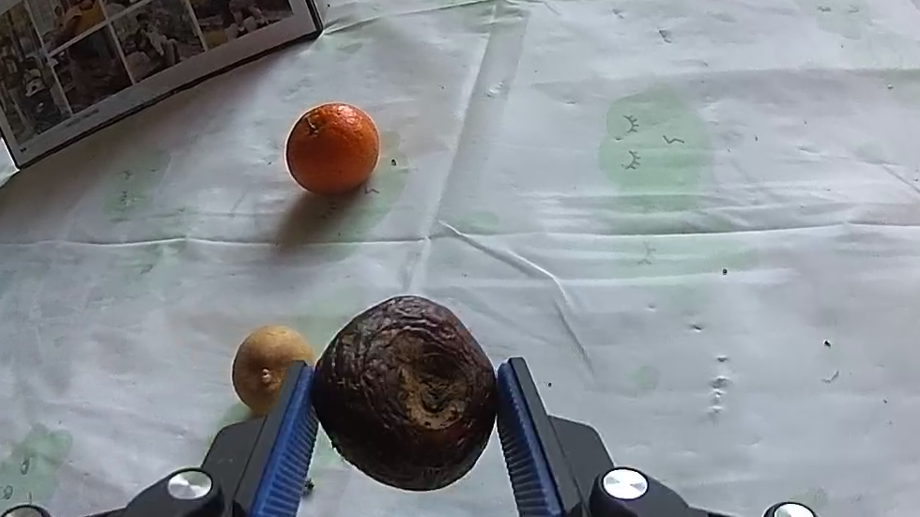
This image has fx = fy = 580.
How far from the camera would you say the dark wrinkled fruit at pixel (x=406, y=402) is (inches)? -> 4.1 inches
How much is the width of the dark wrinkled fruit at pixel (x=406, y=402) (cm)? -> 3.6 centimeters
